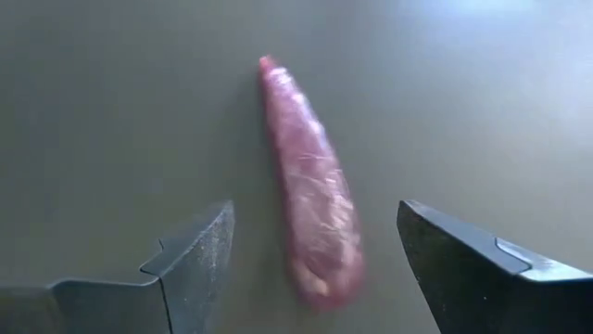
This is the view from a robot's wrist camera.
[request] Say the depth of the spot at pixel x=353, y=157. I need it in mm. Number only.
[reply] 200
[request] I need the actual distance from the spot at pixel x=156, y=58 to the spot at pixel x=120, y=117, not the on-screen one. I need it in mm. Number only.
[reply] 53
[request] How far away from the viewer does the spot at pixel x=94, y=160 sit? I need it in mm. Number only.
[reply] 198
